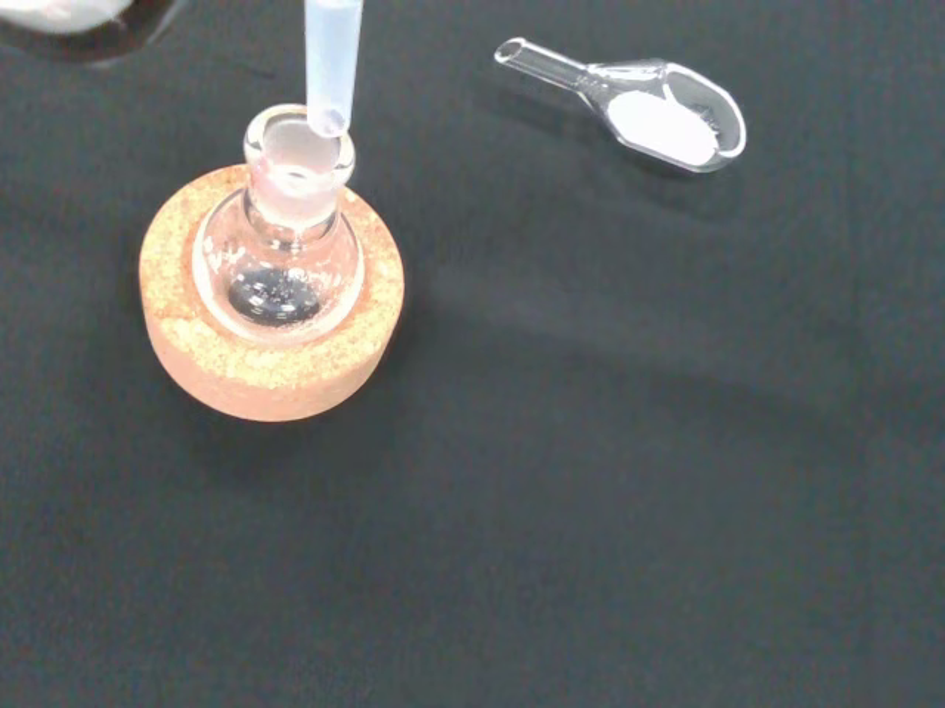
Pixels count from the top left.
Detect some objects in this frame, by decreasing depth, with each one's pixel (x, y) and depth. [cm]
1. glass weighing funnel: [666, 111]; 37.2 cm
2. white powder: [669, 129]; 37.1 cm
3. round bottom glass flask: [276, 263]; 25.3 cm

